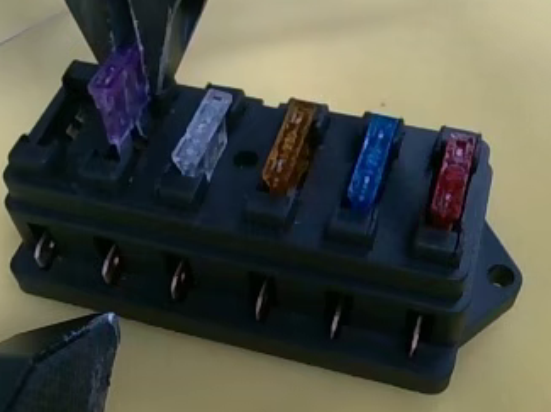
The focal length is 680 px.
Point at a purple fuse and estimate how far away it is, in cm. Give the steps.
Pixel: (119, 85)
Edges: (110, 54), (128, 137)
Size in the image = sqrt((128 - 110)^2 + (137 - 54)^2) = 85 px
Real size ≈ 1.6 cm
Distance from the camera = focal length * real size / size in the image = 680 * 1.6 / 85 = 12.8 cm
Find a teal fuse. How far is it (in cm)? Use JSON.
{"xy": [372, 165], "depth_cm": 12.8}
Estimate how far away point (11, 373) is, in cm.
7.2
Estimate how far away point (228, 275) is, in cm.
13.5
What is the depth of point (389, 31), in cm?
20.0
